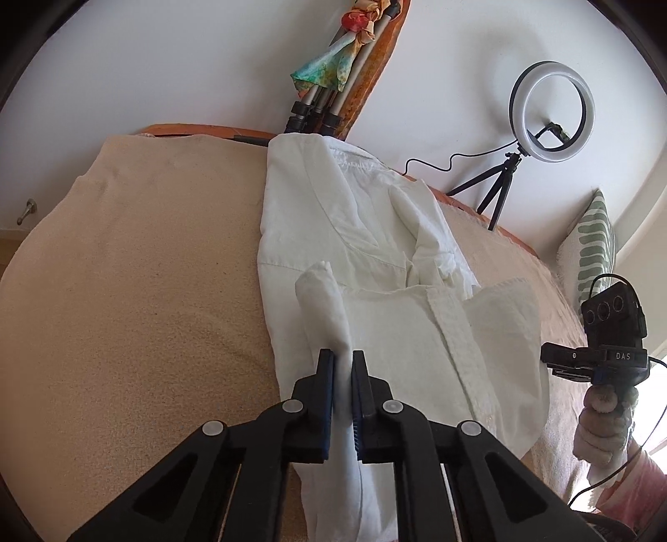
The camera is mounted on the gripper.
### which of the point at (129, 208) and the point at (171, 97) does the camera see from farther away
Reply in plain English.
Of the point at (129, 208) and the point at (171, 97), the more distant from the viewpoint is the point at (171, 97).

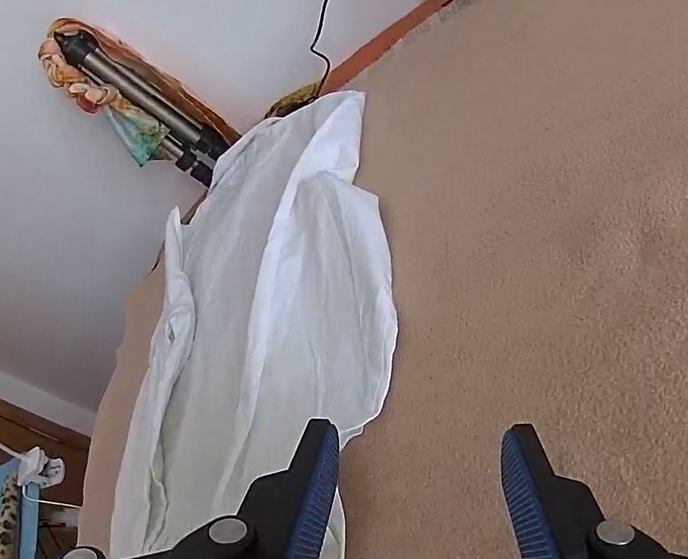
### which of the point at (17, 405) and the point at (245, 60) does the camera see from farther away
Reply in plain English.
Of the point at (17, 405) and the point at (245, 60), the more distant from the viewpoint is the point at (17, 405).

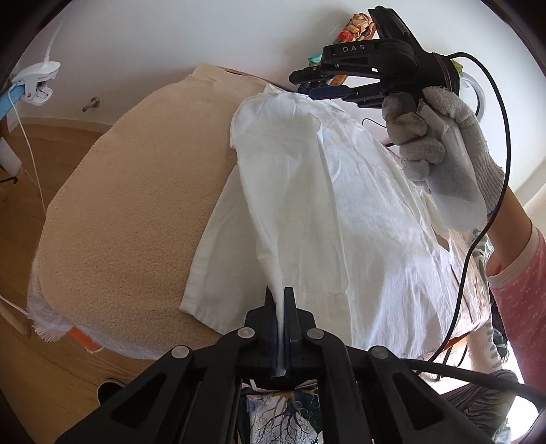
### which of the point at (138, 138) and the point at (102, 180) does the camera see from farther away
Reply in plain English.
Of the point at (138, 138) and the point at (102, 180), the more distant from the viewpoint is the point at (138, 138).

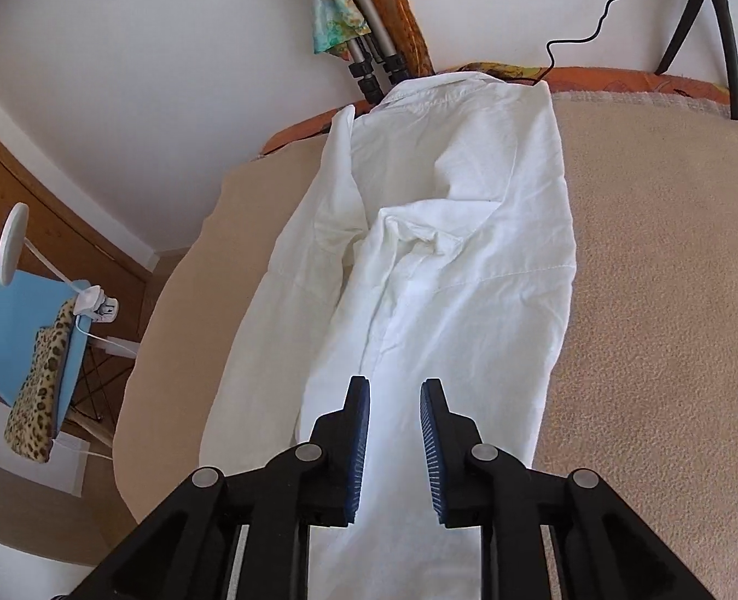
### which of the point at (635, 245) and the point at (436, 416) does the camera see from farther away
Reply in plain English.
Of the point at (635, 245) and the point at (436, 416), the more distant from the viewpoint is the point at (635, 245).

